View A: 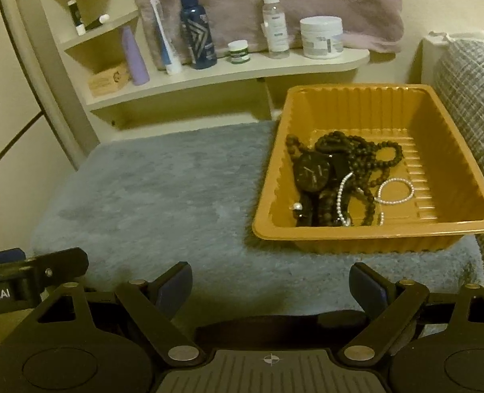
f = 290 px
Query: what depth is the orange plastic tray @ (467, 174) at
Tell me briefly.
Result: Roughly 21.3 cm from the viewpoint.
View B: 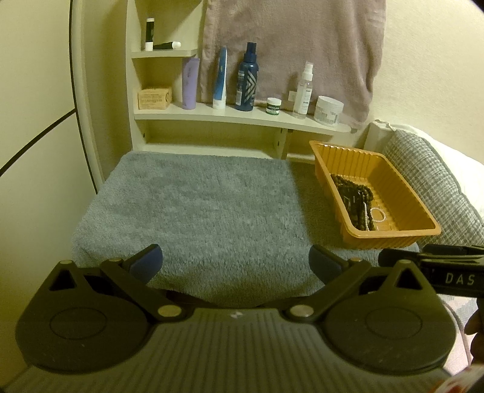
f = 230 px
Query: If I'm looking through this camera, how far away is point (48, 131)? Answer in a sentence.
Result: That's 32.2 cm.
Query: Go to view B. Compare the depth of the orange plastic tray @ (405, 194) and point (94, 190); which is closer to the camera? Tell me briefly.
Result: the orange plastic tray @ (405, 194)
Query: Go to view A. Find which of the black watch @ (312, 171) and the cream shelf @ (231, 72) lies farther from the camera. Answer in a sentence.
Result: That would be the cream shelf.
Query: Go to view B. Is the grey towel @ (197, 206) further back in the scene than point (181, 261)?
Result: yep
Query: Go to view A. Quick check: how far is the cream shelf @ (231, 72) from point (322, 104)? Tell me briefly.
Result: Best guess: 13.8 cm.
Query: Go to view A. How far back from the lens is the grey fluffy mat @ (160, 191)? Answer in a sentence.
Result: That's 38.9 cm.
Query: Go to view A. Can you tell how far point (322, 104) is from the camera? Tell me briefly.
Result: Roughly 38.9 cm from the viewpoint.
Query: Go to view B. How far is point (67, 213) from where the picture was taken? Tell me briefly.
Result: 41.8 cm from the camera.
